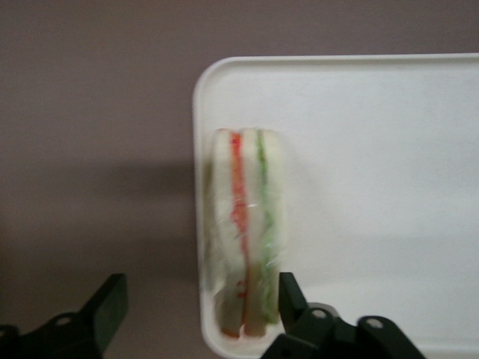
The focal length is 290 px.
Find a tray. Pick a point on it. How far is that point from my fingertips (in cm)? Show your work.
Where the fingertips would meet: at (220, 276), depth ≈ 16.3 cm
Tray: at (378, 131), depth ≈ 24.1 cm
Ahead = object depth - fingertip depth = 24.1 - 16.3 = 7.8 cm
Right of the fingertips ≈ 12.6 cm
Down from the fingertips ≈ -9.6 cm
Straight-line distance = √(ahead² + right² + down²) = √(7.8² + 12.6² + (-9.6)²) = 17.7 cm
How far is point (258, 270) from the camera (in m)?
0.173
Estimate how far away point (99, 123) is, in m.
0.252
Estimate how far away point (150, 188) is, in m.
0.260
